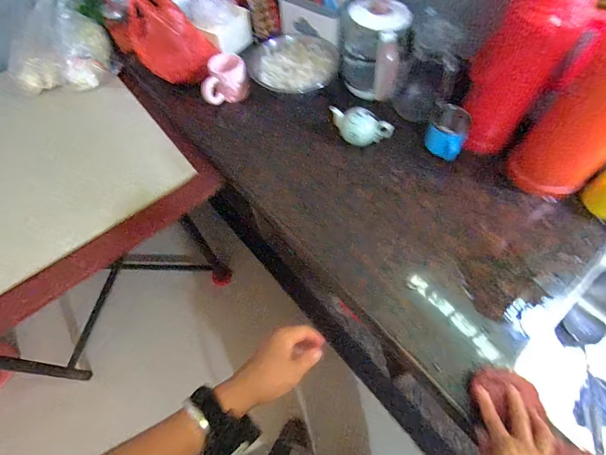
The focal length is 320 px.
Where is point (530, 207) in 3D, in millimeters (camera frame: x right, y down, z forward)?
(472, -42, 673)

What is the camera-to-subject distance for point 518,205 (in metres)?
0.68

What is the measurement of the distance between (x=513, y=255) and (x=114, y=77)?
1195 millimetres

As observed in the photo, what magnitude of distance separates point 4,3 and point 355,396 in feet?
5.99

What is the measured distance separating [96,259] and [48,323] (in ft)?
2.72

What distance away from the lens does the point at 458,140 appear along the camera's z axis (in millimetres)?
685

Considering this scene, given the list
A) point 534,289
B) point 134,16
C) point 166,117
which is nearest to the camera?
point 534,289

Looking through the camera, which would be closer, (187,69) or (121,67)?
(187,69)

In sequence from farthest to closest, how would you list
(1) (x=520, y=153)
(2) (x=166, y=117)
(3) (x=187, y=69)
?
(2) (x=166, y=117), (3) (x=187, y=69), (1) (x=520, y=153)

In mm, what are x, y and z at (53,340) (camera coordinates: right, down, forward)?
(-991, 450, 1285)

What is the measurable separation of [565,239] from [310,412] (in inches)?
39.06

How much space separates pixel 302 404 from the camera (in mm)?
1210

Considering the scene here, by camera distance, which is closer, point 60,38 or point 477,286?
point 477,286

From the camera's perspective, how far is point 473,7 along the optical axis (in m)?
0.63

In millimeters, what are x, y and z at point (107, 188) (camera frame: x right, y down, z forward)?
(-734, -145, 1215)

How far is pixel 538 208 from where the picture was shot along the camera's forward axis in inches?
26.35

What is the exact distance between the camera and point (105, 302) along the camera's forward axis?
1324 millimetres

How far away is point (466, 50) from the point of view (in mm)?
668

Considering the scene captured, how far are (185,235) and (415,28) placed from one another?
1.11 meters

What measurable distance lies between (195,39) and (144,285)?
39.57 inches

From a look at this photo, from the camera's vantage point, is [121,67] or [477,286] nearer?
[477,286]

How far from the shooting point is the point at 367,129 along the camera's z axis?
2.401 ft

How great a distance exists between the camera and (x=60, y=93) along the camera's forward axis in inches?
39.31
